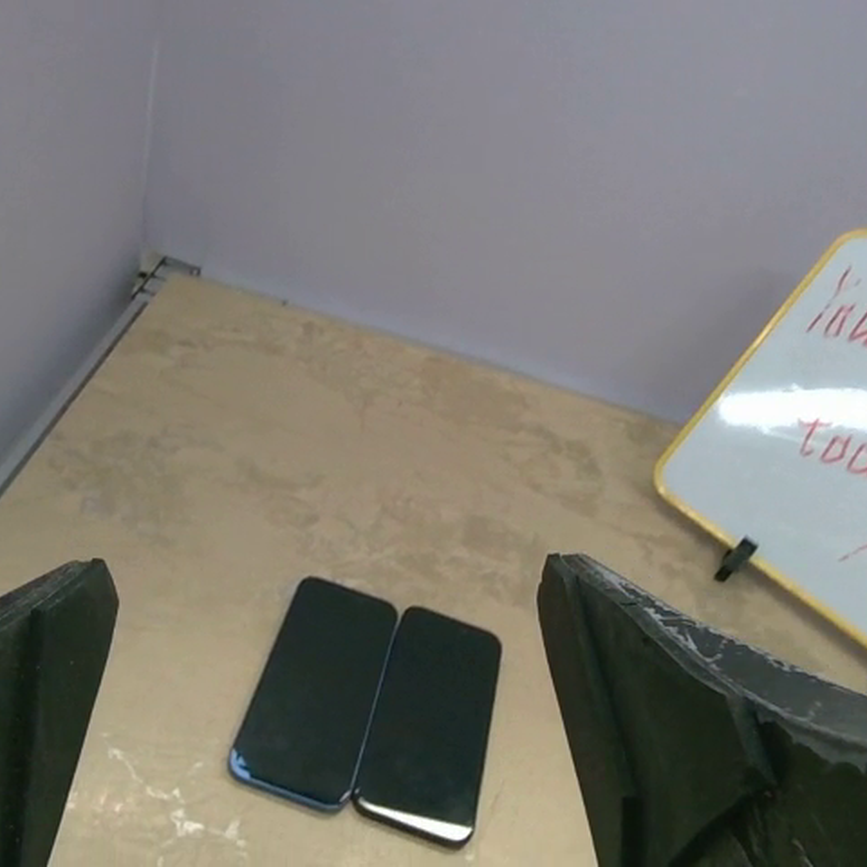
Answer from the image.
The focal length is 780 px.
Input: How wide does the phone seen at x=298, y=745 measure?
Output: ~6.9 cm
